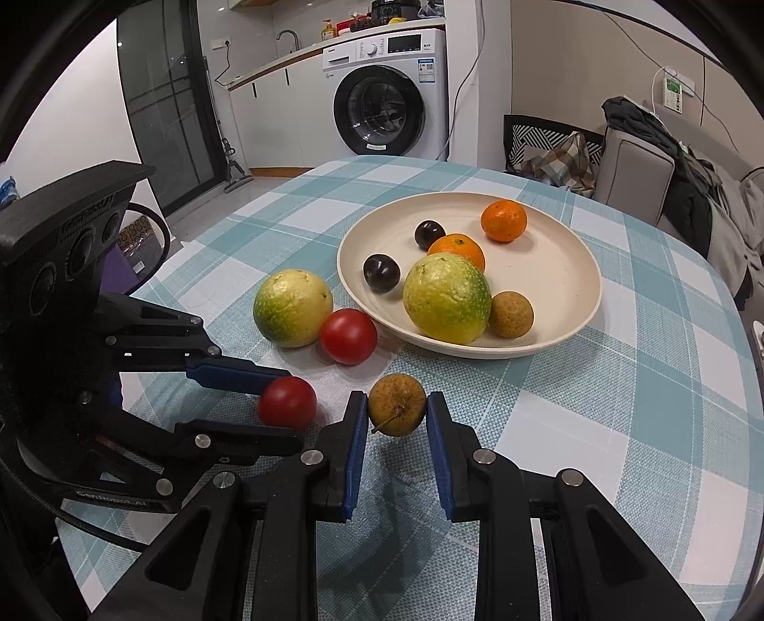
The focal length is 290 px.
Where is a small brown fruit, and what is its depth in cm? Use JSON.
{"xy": [511, 315], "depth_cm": 15.5}
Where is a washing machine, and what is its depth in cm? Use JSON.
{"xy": [386, 95], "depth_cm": 113.9}
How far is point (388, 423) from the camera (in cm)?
11.1
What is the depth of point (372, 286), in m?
0.199
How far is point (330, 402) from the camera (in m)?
0.158
